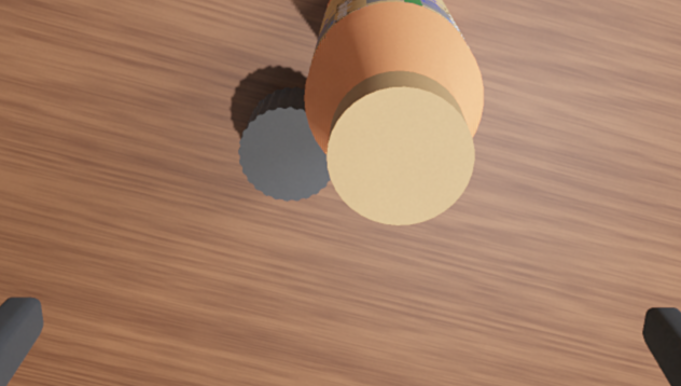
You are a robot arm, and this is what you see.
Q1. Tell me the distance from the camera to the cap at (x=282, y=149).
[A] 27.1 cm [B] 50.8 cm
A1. [A]

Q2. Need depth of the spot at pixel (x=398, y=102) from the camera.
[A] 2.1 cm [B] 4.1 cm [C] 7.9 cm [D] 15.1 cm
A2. [D]

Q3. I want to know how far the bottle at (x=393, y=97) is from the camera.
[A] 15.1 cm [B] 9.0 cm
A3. [A]

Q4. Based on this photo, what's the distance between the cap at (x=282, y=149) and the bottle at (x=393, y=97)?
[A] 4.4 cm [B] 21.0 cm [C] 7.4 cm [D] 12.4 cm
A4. [D]

